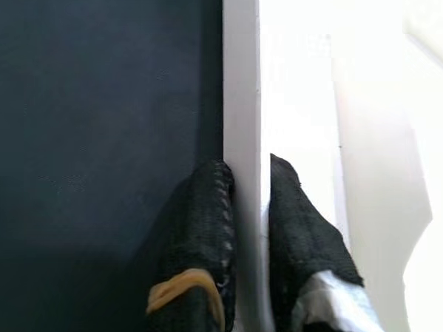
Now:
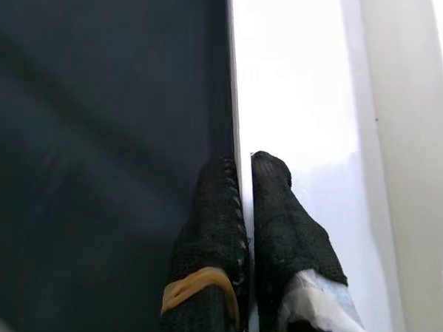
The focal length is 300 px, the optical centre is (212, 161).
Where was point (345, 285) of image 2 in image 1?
on the gripper
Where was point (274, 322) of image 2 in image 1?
on the gripper
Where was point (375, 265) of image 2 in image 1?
out of view
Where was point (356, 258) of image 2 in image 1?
out of view
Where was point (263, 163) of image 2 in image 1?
on the gripper
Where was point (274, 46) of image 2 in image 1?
hidden
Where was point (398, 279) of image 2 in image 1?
out of view
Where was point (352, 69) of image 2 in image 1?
hidden
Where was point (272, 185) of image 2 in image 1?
on the gripper
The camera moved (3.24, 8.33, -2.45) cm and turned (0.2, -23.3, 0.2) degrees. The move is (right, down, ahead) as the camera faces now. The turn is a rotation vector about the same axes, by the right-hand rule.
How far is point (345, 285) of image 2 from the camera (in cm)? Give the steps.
Same point in image 1: it moves with the camera, so can't triangulate
Depth by eye ≈ 5.7 cm
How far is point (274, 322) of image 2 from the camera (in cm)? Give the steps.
Same point in image 1: it moves with the camera, so can't triangulate
Depth by eye ≈ 6.1 cm
